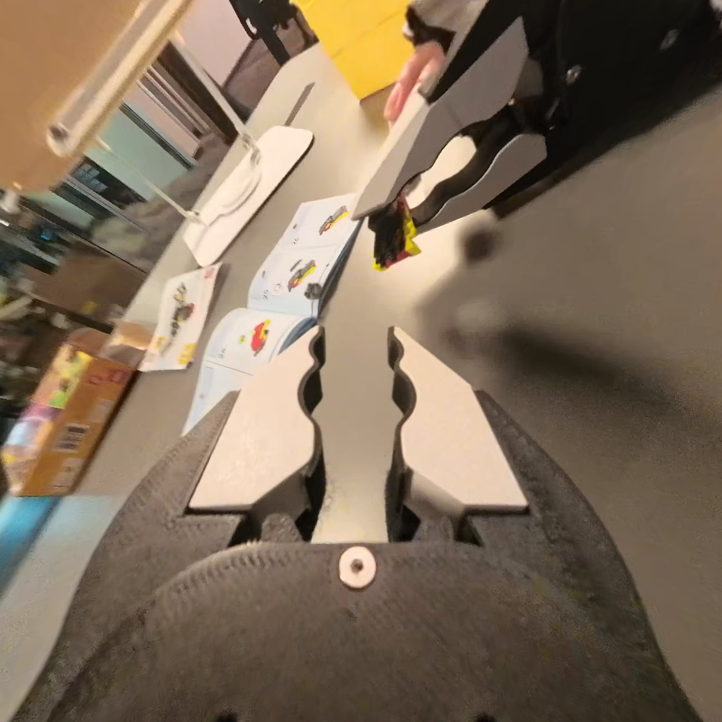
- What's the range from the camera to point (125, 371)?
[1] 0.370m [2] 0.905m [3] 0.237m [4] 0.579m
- [1] 0.370m
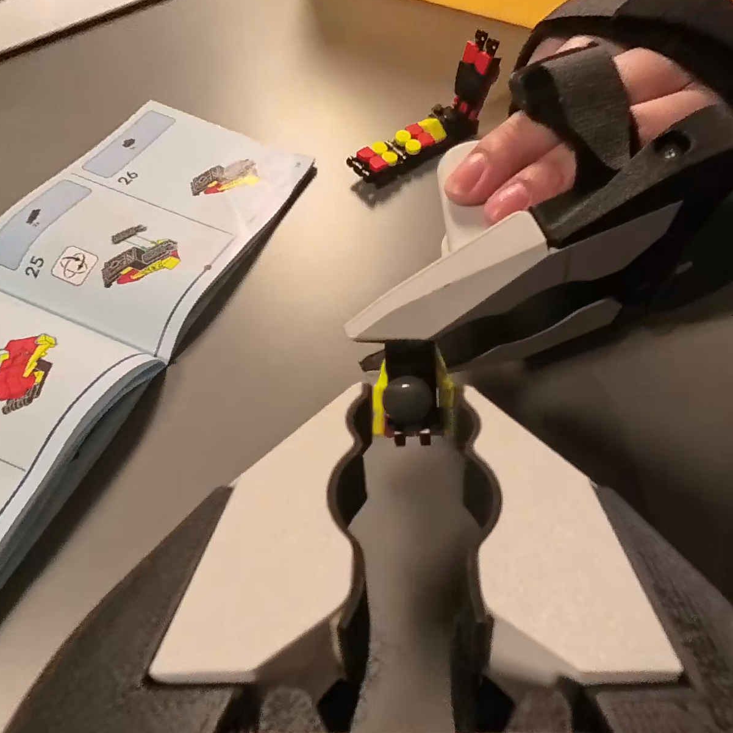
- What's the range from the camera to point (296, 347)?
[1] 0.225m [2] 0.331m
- [1] 0.225m
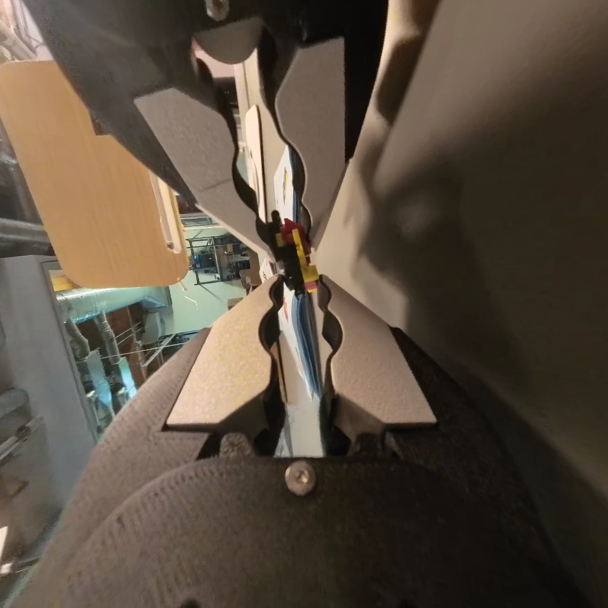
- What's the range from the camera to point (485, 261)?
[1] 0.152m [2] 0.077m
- [2] 0.077m
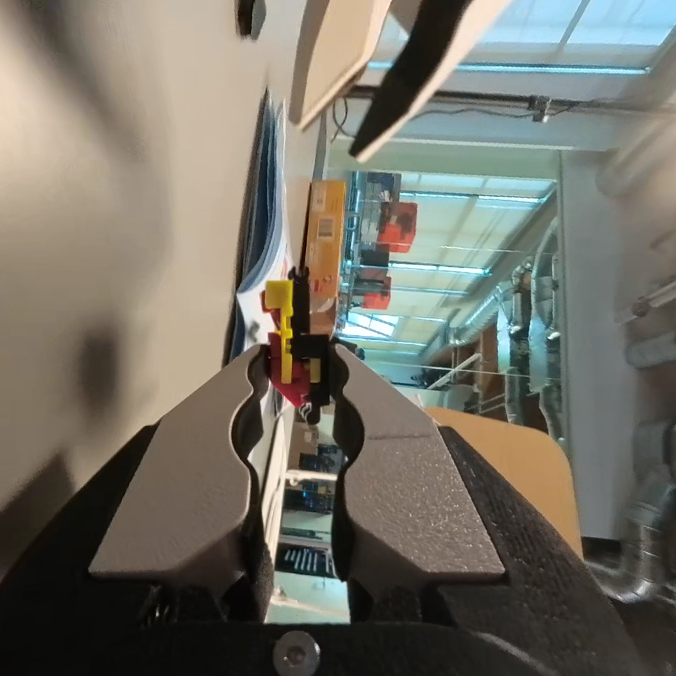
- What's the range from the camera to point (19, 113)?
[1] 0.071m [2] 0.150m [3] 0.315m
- [1] 0.071m
